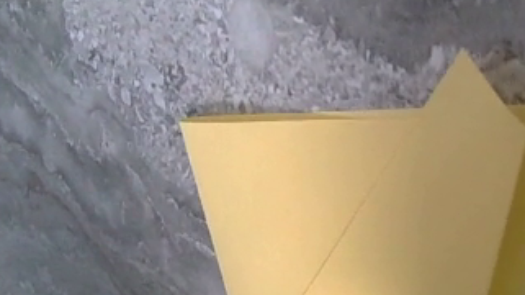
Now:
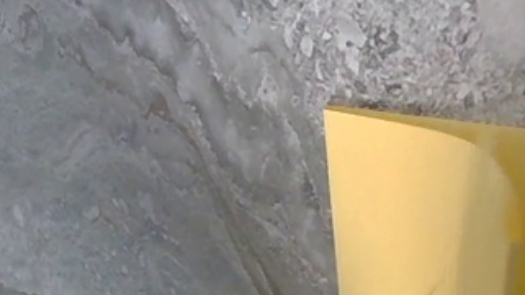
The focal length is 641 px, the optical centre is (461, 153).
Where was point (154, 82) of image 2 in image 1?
[26, 162]
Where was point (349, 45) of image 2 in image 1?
[153, 86]
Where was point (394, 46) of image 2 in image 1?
[183, 78]
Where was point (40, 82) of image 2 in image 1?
out of view
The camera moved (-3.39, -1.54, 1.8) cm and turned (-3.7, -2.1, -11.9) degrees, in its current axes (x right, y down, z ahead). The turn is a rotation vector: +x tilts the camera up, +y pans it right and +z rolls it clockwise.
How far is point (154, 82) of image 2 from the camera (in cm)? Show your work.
Same point in image 1: (26, 162)
Lens distortion: too large to triangulate
Depth ≈ 16.4 cm
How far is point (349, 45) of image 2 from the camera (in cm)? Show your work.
Same point in image 1: (153, 86)
Lens distortion: small
Without the rotation = (153, 86) rotated by (3.7, 2.1, 11.9) degrees = (202, -14)
Shift in x = 202 − 349 = -147 px
Pixels from centre = 202 − 461 = -259 px
Depth = (focal length × move right − pixels from centre × move ahead) / shift = (641 × (-3.39) − (-259) × 1.8) / (-147) = (-2172.99 − (-466.2)) / (-147) = -1706.79 / (-147) = 11.6 cm
